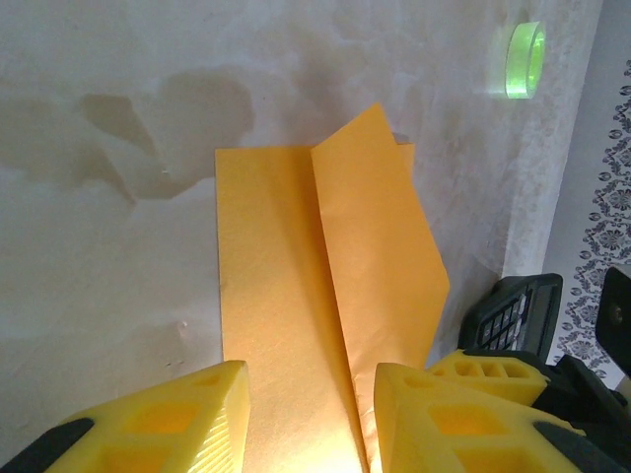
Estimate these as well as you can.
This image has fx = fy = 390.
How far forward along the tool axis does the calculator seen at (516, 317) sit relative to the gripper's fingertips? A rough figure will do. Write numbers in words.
Nineteen centimetres

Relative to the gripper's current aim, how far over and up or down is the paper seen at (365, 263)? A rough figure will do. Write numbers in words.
Right: two centimetres / up: zero centimetres

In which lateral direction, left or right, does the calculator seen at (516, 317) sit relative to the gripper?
Right

